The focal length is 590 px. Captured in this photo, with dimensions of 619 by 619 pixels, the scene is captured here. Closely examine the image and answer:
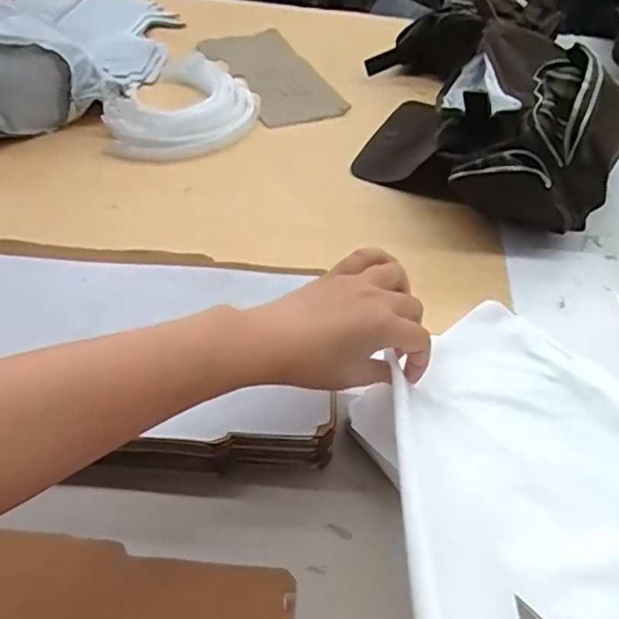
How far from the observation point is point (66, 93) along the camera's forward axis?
0.734 m

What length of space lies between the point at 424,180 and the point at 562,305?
21.2 cm

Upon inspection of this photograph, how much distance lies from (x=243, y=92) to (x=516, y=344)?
0.557m

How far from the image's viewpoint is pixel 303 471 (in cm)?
43.0

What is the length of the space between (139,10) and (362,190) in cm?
58.3

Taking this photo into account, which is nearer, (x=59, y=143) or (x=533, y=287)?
(x=533, y=287)

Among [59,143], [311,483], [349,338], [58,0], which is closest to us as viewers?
[349,338]

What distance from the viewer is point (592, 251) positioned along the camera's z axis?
628mm

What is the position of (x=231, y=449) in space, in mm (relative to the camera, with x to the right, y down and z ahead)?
(-54, 98, 412)

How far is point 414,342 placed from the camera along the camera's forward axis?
0.399 metres

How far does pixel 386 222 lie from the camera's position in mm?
640

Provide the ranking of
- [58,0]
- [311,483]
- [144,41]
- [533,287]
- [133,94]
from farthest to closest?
[58,0]
[144,41]
[133,94]
[533,287]
[311,483]

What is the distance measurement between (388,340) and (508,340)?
0.399ft

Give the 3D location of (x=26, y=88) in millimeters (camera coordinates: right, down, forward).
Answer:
(-338, -264, 711)

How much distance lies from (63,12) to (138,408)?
94.5 centimetres

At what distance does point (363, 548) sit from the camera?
1.279 ft

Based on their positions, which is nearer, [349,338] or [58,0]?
[349,338]

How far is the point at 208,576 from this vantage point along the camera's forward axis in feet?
1.240

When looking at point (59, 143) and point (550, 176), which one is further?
point (59, 143)

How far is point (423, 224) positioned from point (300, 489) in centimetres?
34.1

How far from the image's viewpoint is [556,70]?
71.7 cm

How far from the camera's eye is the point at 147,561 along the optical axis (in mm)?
383

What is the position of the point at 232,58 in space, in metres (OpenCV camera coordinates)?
(-0.119, -0.389, 0.921)
